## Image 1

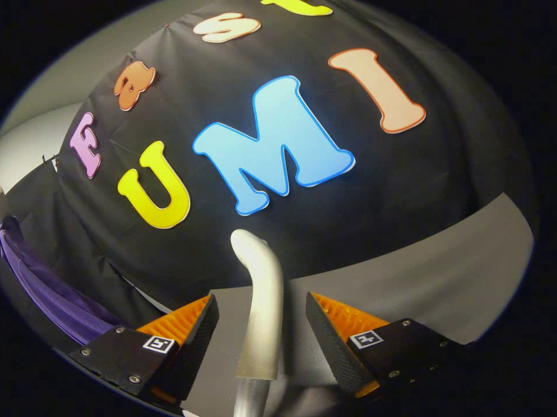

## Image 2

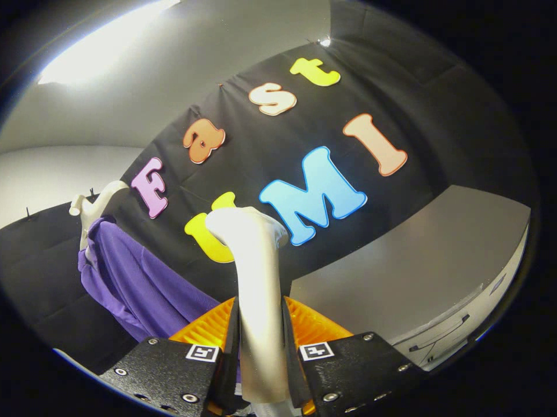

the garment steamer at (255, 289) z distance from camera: 12.0 centimetres
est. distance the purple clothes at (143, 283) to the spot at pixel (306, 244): 62.8 centimetres
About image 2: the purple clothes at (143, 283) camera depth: 25.6 centimetres
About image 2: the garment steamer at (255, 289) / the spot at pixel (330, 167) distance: 68.3 centimetres
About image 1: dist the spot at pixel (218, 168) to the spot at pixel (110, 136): 53.2 centimetres
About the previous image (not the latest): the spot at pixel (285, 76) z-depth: 36.0 centimetres
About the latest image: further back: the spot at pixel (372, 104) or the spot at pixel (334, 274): the spot at pixel (372, 104)
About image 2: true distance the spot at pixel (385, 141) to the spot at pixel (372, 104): 19.8 centimetres
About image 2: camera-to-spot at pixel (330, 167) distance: 71.5 centimetres
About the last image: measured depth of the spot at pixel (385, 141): 63.5 centimetres
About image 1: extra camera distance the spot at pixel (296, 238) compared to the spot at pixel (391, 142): 18.0 centimetres
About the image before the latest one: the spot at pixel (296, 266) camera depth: 61.7 centimetres
